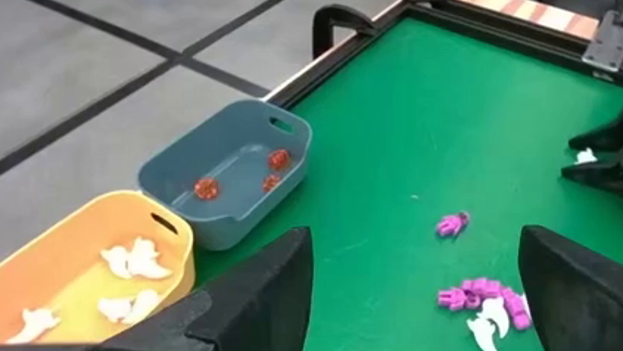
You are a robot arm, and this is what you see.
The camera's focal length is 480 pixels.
farther from camera (the point at <3, 111> vs the point at <382, 257>) - the point at <3, 111>
line length the point at <3, 111> to the point at <382, 257> - 1.722 metres
depth of the point at <217, 129> - 0.488 metres
greater camera distance (the point at <192, 211>, the point at <332, 73>) - the point at <332, 73>
sensor-to-point at <109, 18> distance - 2.196 metres
estimated depth of the point at <34, 24> - 2.181 metres
range the point at <332, 73> to the point at <217, 129> - 0.209 metres
